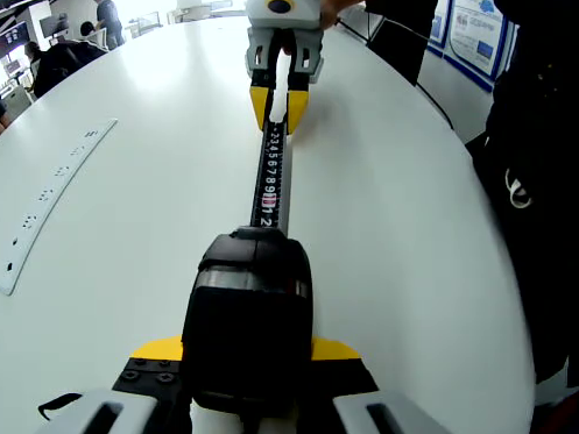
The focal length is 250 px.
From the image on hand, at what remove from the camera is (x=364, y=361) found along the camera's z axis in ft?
0.448

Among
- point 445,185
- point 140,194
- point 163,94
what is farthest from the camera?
point 163,94

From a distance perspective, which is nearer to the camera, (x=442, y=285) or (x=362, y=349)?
(x=362, y=349)

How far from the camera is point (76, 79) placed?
50.3cm

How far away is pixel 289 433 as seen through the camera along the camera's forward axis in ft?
0.340

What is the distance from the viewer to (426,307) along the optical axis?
0.162 metres

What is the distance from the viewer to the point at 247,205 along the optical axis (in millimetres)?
205

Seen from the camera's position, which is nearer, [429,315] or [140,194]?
[429,315]

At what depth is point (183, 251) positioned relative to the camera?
0.172 meters

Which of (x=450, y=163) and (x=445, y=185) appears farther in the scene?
(x=450, y=163)

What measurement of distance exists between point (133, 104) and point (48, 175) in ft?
0.622

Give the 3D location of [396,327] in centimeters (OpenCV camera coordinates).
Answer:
(7.9, 7.7, 15.2)

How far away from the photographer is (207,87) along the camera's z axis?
1.172 feet

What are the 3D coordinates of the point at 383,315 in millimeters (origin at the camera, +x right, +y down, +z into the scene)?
(70, 69, 157)

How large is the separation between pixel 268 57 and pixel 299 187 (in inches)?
5.97

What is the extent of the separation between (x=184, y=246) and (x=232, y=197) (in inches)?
2.40

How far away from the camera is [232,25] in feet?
3.011

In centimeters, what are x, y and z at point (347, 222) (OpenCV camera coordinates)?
(4.9, 0.5, 20.4)

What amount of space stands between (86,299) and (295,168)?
0.223 meters

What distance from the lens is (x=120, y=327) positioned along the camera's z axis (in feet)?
0.418

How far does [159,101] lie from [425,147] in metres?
0.412

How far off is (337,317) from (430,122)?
383 millimetres

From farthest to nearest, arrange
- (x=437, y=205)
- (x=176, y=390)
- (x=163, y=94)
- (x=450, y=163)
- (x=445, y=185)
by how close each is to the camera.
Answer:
(x=163, y=94)
(x=450, y=163)
(x=445, y=185)
(x=437, y=205)
(x=176, y=390)
